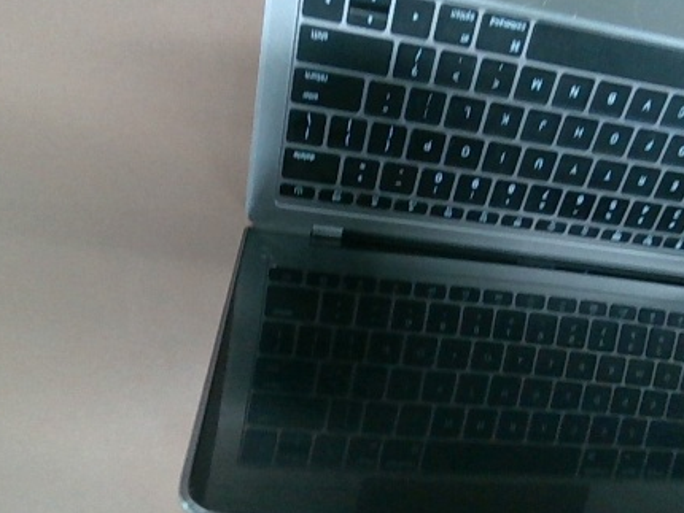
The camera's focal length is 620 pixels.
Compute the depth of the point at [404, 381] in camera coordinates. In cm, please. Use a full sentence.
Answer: Measured from the camera, the point at [404, 381] is 20.2 centimeters away.
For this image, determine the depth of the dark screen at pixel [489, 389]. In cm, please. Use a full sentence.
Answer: Measured from the camera, the dark screen at pixel [489, 389] is 20.6 centimeters away.
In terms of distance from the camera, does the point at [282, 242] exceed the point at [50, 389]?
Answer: No
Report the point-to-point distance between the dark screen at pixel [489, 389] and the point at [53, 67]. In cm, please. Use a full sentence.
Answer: The actual distance between the dark screen at pixel [489, 389] and the point at [53, 67] is close to 22.6 centimeters.
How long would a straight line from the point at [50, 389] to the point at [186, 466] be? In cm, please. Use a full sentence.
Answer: The straight-line distance between the point at [50, 389] and the point at [186, 466] is 25.1 centimeters.
